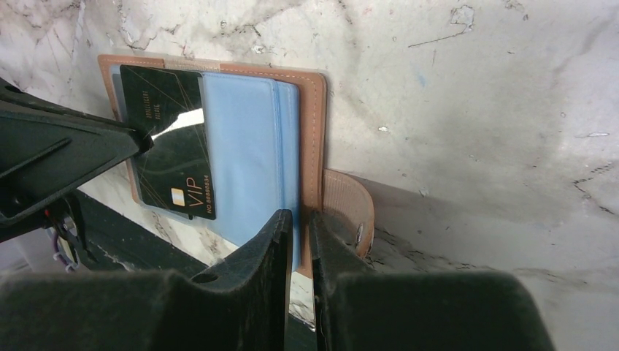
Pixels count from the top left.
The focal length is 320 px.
[INFO] range to the black card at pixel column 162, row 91: 16.8 cm
[INFO] left or right from the jaws to the black card: Left
